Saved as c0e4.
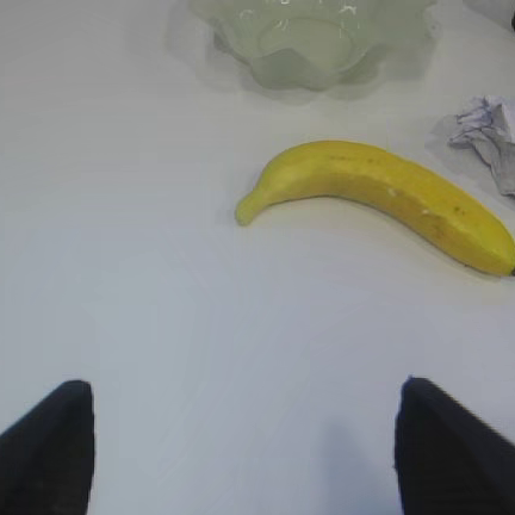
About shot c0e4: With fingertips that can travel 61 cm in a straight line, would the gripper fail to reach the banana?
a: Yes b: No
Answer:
b
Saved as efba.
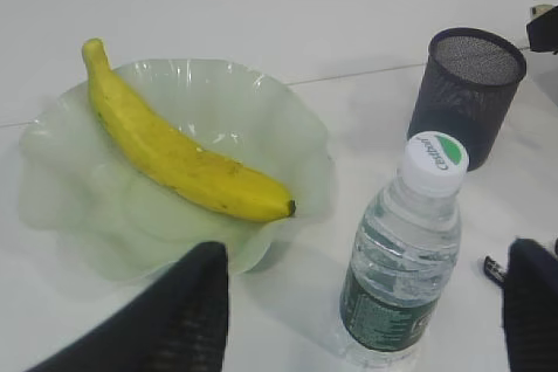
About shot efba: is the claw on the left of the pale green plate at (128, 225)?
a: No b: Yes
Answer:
a
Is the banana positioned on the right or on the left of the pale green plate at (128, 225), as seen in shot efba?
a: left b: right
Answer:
b
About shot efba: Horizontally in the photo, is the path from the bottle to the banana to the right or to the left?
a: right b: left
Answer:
b
